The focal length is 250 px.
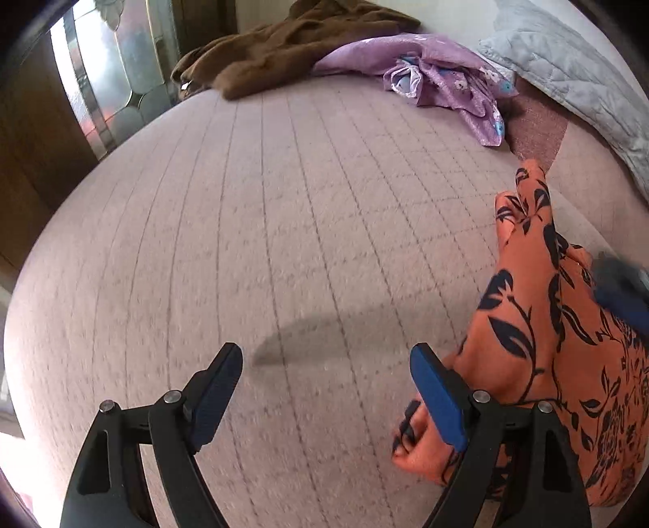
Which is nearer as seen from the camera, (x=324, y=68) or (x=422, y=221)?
(x=422, y=221)

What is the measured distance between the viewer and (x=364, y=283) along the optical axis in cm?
14.6

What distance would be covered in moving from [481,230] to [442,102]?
0.213 meters

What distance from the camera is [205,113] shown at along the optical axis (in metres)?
0.262

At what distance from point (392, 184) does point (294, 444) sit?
197 mm

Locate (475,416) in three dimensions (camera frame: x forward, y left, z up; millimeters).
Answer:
(62, -50, -45)

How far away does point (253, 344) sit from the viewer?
4.90 inches

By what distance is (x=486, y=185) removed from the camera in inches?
8.36

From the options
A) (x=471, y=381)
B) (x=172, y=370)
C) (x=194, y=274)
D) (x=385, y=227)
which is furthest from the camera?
(x=385, y=227)

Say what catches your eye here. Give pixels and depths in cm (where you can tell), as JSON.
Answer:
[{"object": "grey quilted pillow", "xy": [576, 69]}, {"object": "pale quilted bed", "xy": [284, 228], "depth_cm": 16.3}, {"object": "purple flowered garment", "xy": [446, 77]}, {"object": "brown garment", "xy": [292, 45]}]

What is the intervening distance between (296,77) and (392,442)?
429mm

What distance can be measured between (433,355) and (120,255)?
0.218 m

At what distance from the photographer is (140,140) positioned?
24.1 cm

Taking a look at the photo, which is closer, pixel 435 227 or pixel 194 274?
pixel 194 274

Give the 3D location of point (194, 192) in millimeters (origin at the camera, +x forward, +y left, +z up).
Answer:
(179, 107, 72)

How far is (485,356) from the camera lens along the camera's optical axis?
0.306 ft

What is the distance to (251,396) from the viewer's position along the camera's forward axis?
0.111 meters

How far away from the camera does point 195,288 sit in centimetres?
13.8
